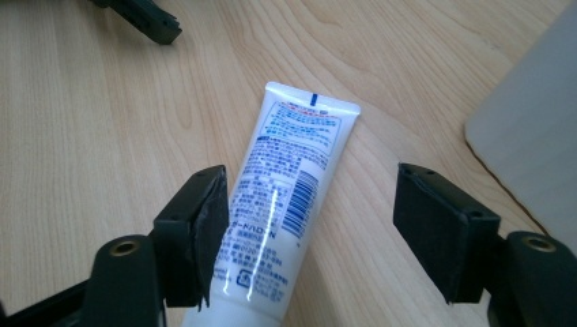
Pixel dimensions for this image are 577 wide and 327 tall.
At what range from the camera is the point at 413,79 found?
0.680ft

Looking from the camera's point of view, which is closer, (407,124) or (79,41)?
(407,124)

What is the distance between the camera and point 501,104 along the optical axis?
0.15 meters

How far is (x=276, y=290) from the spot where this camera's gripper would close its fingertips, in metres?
0.05

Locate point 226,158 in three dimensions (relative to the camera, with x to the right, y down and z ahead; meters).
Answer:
(-0.037, -0.003, 0.179)

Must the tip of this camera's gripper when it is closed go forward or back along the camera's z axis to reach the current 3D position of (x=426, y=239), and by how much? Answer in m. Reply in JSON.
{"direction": "back", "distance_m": 0.030}

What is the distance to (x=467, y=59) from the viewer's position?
0.710 feet

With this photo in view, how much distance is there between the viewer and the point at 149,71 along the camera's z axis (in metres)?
0.21

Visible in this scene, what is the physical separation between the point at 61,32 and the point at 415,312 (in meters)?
0.30

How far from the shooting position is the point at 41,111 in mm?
193

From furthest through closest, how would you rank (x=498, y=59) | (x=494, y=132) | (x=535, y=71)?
(x=498, y=59) → (x=494, y=132) → (x=535, y=71)

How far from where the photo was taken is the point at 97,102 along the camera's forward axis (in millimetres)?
197

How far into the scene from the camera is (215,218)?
0.08m

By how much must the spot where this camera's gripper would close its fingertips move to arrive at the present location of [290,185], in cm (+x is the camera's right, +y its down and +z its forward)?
(-0.8, 0.4, 2.6)

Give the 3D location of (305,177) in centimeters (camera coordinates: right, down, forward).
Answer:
(0.8, 0.7, 14.4)

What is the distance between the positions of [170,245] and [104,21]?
24.3 centimetres

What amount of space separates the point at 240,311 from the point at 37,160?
0.526ft

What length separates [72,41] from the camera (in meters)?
0.22

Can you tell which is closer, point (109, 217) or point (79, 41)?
point (109, 217)

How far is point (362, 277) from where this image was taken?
15.0 cm

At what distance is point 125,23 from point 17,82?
85 millimetres

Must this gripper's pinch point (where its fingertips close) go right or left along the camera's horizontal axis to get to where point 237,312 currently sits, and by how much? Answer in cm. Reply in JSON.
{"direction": "left", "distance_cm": 2.8}

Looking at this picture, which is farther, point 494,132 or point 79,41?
point 79,41

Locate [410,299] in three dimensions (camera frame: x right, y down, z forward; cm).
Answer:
(6.0, 6.7, 14.5)

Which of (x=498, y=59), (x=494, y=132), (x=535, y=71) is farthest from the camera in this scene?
(x=498, y=59)

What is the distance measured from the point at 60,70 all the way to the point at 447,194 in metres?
0.25

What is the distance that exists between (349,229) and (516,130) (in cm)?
9.9
